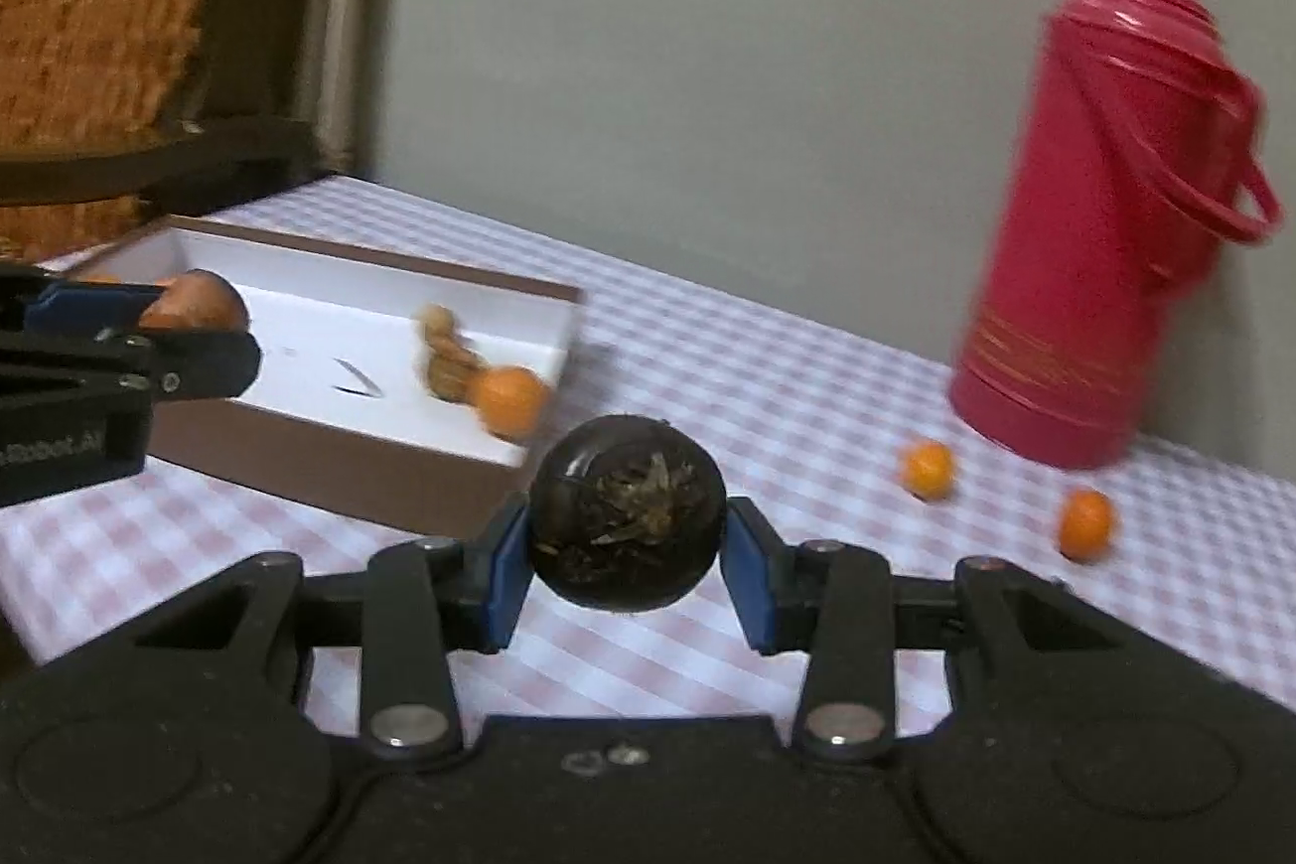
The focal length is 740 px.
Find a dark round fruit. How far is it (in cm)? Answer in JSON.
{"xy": [628, 496], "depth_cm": 12.8}
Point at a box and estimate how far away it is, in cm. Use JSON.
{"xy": [407, 460], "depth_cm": 28.7}
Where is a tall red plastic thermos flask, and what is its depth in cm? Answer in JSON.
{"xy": [1135, 155], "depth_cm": 32.9}
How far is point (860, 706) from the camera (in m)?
0.06
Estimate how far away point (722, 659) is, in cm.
26.6
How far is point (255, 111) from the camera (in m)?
0.75
